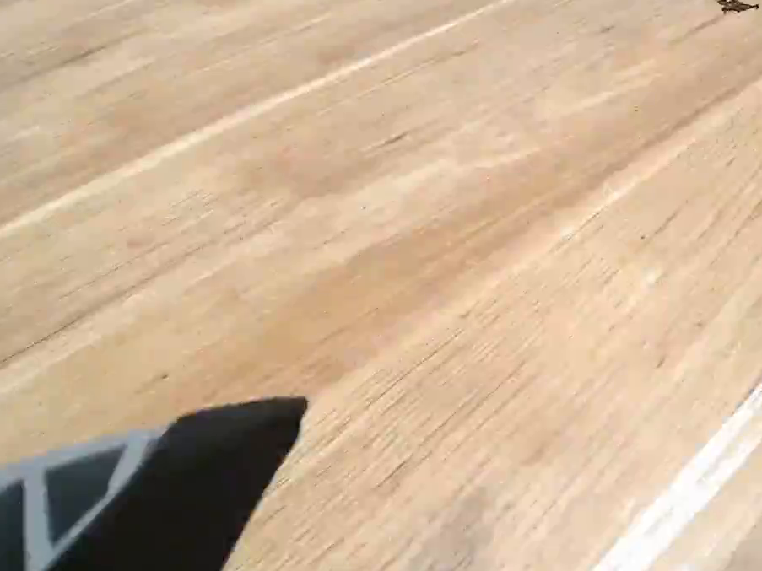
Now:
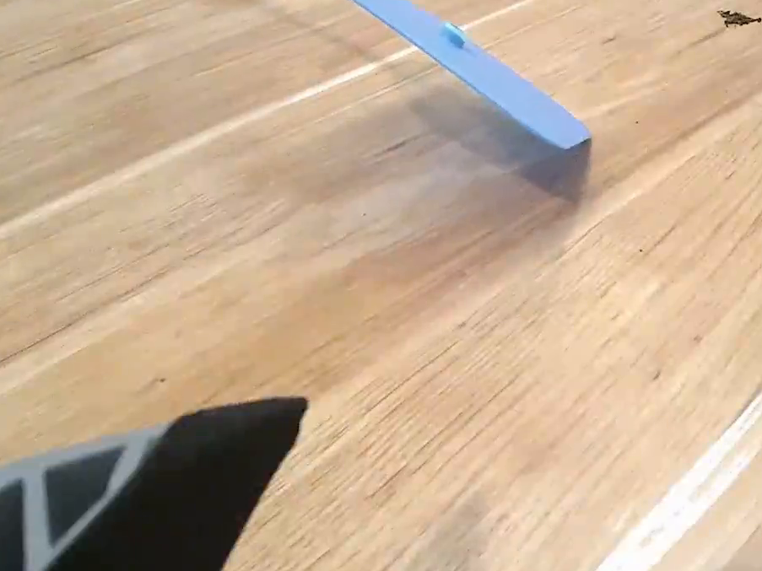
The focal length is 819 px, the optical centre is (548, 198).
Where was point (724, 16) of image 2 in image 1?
[721, 3]
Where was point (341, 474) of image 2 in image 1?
[346, 466]
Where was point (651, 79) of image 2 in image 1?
[649, 68]
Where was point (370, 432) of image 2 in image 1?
[374, 424]
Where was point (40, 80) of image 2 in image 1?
[37, 82]
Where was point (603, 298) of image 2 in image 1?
[606, 286]
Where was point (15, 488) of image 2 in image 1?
on the gripper
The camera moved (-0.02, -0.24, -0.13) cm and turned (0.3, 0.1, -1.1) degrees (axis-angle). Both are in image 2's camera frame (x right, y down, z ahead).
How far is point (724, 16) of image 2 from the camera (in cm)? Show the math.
Same point in image 1: (721, 3)
Lens distortion: small
Corrected for the turn = (721, 3) rotated by (-0.3, -0.1, 1.1) degrees = (723, 11)
Disparity in y = 11 − 16 = -5 px, too small to triangulate
Depth by eye ≈ 47.0 cm
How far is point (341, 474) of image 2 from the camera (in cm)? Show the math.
Same point in image 1: (346, 466)
Lens distortion: small
Corrected for the turn = (346, 466) rotated by (-0.3, -0.1, 1.1) degrees = (339, 467)
Disparity in y = 467 − 474 = -7 px, too small to triangulate
Depth by eye ≈ 22.2 cm
